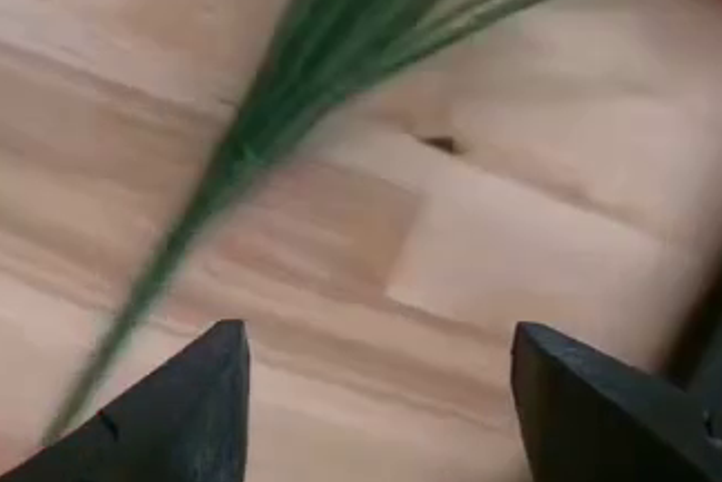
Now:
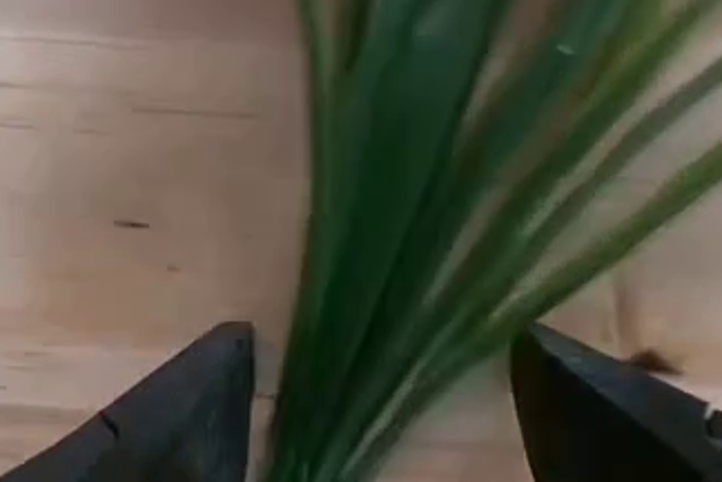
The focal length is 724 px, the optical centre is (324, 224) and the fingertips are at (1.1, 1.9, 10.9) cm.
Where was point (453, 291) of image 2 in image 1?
[363, 51]
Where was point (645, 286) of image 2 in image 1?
[457, 98]
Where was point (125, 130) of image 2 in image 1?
out of view
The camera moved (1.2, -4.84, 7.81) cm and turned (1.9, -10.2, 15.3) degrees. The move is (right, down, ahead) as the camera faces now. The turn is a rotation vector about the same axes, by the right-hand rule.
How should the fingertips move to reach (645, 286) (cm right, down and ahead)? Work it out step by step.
In image 1: (457, 98)
Lens distortion: small
With the camera's turn undone = (457, 98) rotated by (-1.9, 10.2, -15.3) degrees = (556, 68)
Shift in y = 68 - 286 = -218 px
Pixels from centre = 68 - 224 = -156 px
Depth = (focal length × move down - pixels from centre × move ahead) / shift = (724 × (-4.84) - (-156) × 7.81) / (-218) = (-3504.16 - (-1218.36)) / (-218) = -2285.8 / (-218) = 10.5 cm
Right of the camera = (x - centre x) × depth / focal length = (645 - 324) × 10.5 / 724 = 4.7 cm
Down from the camera = (y - centre y) × depth / focal length = (286 - 224) × 10.5 / 724 = 0.9 cm
Offset = (right, down, depth) - fingertips = (4.7, 0.9, 10.5) - (1.1, 1.9, 10.9) = (3.6, -1.0, -0.4) cm
If I closed now, would that point be between the fingertips? maybe
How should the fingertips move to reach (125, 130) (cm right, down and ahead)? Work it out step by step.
In image 1: out of view, so can't triangulate
Estimated depth ≈ 9.9 cm
Right of the camera = (x - centre x) × depth / focal length = (125 - 324) × 9.9 / 724 = -2.7 cm
Down from the camera = (y - centre y) × depth / focal length = (130 - 224) × 9.9 / 724 = -1.3 cm
Offset = (right, down, depth) - fingertips = (-2.7, -1.3, 9.9) - (1.1, 1.9, 10.9) = (-3.8, -3.2, -1.0) cm
If I closed now, would that point be between the fingertips? no
